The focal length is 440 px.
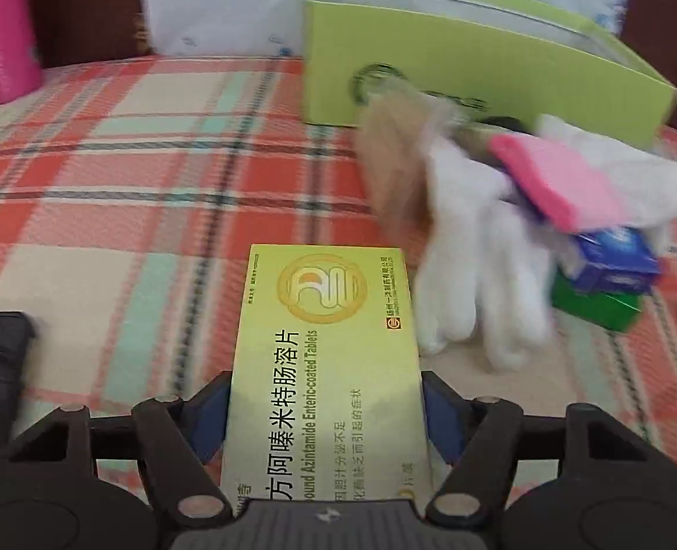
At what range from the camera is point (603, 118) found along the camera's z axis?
26.2 centimetres

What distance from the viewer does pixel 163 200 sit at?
0.223 meters

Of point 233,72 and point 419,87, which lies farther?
point 233,72

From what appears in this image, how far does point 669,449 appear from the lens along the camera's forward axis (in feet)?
0.492

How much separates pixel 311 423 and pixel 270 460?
17mm

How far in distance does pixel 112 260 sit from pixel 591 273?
22.5 centimetres

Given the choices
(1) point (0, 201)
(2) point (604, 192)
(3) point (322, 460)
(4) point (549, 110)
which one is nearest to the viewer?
(3) point (322, 460)

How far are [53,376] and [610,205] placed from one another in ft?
0.874

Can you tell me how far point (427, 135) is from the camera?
0.602ft

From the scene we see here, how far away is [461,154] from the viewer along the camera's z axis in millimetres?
178

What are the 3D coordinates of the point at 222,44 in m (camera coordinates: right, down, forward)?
(-0.113, -0.228, 0.375)

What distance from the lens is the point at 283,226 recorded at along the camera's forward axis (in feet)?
0.722

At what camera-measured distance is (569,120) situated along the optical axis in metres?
0.267

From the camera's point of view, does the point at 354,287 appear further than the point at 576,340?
No

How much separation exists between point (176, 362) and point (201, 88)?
9.41 inches

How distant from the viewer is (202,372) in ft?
0.538

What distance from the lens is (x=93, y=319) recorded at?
0.564 ft

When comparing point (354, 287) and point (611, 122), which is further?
point (611, 122)

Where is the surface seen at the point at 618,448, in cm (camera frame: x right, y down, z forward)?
(6.0, 3.7, 7.3)

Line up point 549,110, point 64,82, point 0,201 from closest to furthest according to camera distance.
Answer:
point 0,201 < point 549,110 < point 64,82

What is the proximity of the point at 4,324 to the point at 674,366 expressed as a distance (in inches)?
13.32

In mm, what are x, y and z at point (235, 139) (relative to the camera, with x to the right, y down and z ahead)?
(-66, -87, 263)

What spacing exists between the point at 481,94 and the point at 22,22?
1.368ft
